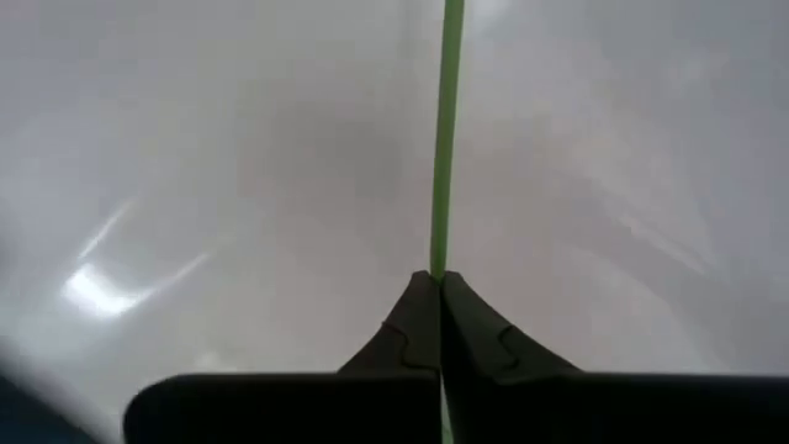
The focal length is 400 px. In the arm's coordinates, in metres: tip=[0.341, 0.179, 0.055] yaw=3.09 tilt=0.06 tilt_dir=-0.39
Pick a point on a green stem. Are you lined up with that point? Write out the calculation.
Green stem: at (450, 57)
Going straight down, the gripper lands at: (434, 221)
Offset right in the image ≈ 0.004 m
Offset up in the image ≈ 0.062 m
Image right, in the arm's axes = (cos(yaw), sin(yaw)) = (cos(3.09), sin(3.09)) = (-0.999, 0.052)
Image up, in the arm's axes = (-sin(yaw), cos(yaw)) = (-0.052, -0.999)
Move = offset right * image right + offset up * image up = 0.004 * (-0.999, 0.052) + 0.062 * (-0.052, -0.999) = (-0.007, -0.062) m
Target = tip + move = (0.341, 0.179) + (-0.007, -0.062) = (0.334, 0.117) m
Length of the move = sqrt((-0.007)^2 + (-0.062)^2) = 0.062 m
Lined up (within 0.02 m)? 0.062 >= 0.02, so no
